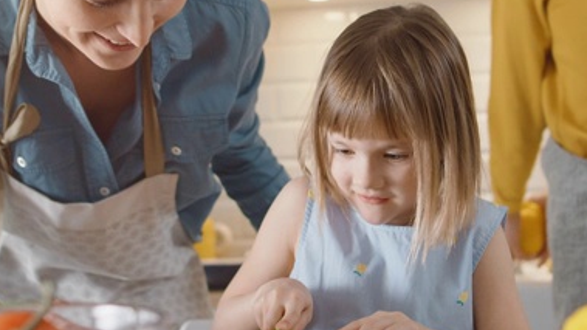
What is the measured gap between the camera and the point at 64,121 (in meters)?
1.62

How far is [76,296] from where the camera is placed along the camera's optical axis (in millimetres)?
1766

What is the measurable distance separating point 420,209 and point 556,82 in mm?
949

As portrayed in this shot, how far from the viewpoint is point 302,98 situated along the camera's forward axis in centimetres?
358

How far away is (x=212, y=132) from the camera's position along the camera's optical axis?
5.66 feet

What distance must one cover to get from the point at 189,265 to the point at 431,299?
1.76 ft

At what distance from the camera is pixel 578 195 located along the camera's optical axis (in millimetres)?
2118

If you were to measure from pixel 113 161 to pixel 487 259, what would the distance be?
62 cm

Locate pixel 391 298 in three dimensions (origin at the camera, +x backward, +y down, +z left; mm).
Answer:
(-1509, 192, -141)

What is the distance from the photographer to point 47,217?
1.70 m

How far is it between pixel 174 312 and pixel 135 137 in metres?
0.35

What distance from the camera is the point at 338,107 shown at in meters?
1.40

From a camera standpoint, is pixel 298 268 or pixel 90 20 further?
pixel 298 268

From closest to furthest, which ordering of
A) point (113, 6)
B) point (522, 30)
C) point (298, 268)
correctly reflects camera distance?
1. point (113, 6)
2. point (298, 268)
3. point (522, 30)

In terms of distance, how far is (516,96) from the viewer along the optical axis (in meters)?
2.27

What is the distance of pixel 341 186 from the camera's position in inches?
57.0

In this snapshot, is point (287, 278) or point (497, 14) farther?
point (497, 14)

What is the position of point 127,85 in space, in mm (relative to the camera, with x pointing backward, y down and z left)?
(-1652, -125, 262)

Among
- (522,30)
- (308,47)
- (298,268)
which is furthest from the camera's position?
(308,47)

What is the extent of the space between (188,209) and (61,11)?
0.61 meters

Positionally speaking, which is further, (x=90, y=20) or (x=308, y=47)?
(x=308, y=47)

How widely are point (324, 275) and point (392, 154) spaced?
250mm

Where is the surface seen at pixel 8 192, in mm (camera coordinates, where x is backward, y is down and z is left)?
(-1677, 45, 457)
